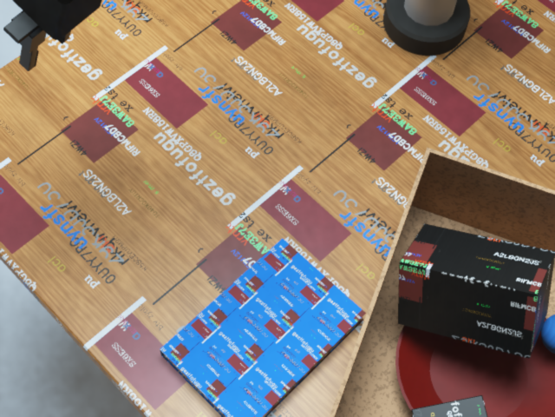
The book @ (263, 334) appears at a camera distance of 0.924 m.
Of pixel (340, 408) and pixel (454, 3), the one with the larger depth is pixel (454, 3).
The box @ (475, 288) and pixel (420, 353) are 0.124 m apart.
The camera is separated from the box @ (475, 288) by 0.838 m.
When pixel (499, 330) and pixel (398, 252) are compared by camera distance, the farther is pixel (398, 252).
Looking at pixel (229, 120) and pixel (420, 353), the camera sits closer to pixel (420, 353).
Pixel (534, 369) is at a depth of 0.927 m.
